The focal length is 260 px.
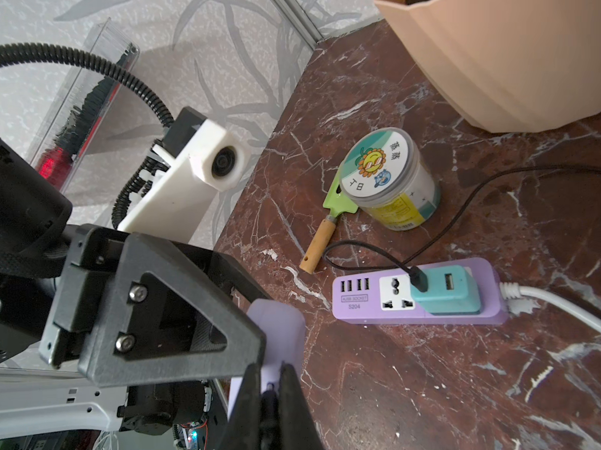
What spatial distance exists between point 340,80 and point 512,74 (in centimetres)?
37.1

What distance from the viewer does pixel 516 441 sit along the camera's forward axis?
21.9 cm

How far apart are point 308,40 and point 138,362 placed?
772 mm

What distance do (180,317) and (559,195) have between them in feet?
1.08

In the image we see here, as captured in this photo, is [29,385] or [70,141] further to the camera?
[70,141]

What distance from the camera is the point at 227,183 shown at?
0.16 meters

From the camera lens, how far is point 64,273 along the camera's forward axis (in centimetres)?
10.9

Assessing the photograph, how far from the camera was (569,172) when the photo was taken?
0.26m

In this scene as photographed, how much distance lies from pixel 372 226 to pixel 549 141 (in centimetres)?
18.2

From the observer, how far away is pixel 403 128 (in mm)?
396

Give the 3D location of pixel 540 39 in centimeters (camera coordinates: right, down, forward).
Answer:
(15.3, -11.2, 19.1)

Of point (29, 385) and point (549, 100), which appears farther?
point (29, 385)

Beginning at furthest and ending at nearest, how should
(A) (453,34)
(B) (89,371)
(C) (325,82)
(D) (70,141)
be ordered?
1. (C) (325,82)
2. (D) (70,141)
3. (A) (453,34)
4. (B) (89,371)

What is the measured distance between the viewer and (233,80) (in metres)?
0.62

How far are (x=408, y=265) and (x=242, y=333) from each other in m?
0.26

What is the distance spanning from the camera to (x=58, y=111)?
1.302 ft

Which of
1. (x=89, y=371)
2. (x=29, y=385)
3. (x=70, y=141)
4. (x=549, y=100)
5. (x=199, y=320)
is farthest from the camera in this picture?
(x=70, y=141)

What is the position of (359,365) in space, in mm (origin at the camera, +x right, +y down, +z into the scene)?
(66, 154, 312)

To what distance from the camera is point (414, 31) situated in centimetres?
21.4

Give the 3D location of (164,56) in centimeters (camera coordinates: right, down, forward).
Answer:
(-29.4, -33.7, 52.2)

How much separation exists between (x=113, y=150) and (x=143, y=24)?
245 millimetres

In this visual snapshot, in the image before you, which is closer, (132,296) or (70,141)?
(132,296)

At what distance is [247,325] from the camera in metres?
0.10
